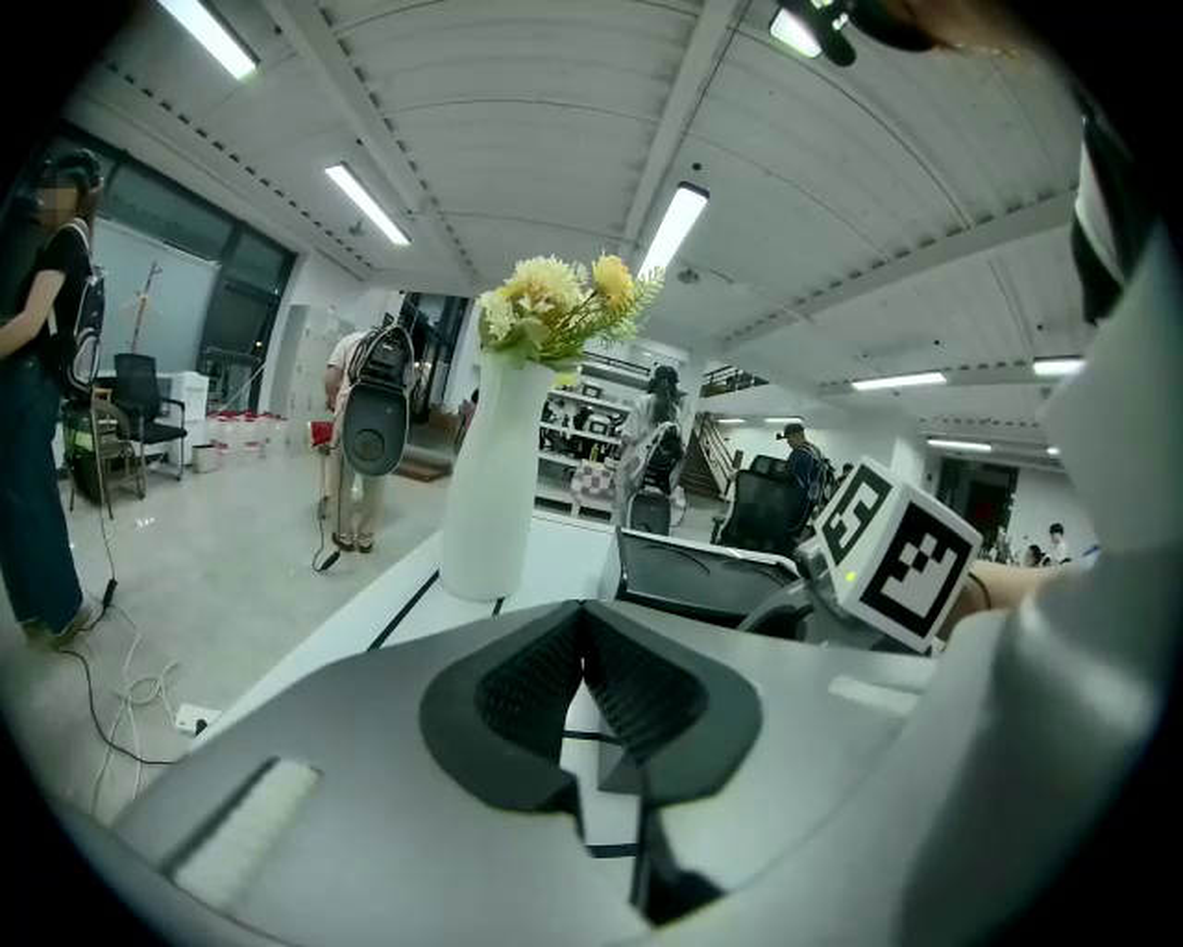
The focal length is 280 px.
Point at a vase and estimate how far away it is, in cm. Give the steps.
Position in the image: (494, 478)
Edge pixels: (455, 471), (535, 485)
Apparent size = √((535 - 455)² + (485 - 471)²) = 81 px
Actual size ≈ 7.8 cm
Depth = focal length · actual size / apparent size = 280 · 7.8 / 81 = 27.0 cm
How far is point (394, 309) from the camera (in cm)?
381.2
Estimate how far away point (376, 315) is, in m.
3.516
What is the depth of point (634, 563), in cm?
27.6
